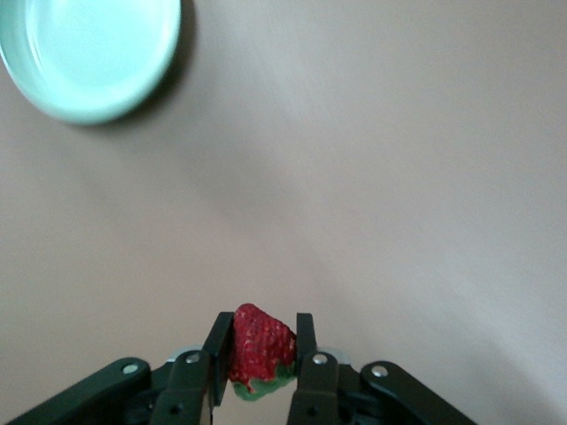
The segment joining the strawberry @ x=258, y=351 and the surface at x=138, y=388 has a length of 4.3 centimetres.
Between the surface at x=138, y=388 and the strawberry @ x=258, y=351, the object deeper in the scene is the strawberry @ x=258, y=351.
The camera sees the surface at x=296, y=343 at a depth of 14.0 centimetres.
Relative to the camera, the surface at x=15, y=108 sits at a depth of 36.8 centimetres.
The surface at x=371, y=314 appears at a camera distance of 31.5 centimetres.
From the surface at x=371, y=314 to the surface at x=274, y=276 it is 9.7 centimetres.
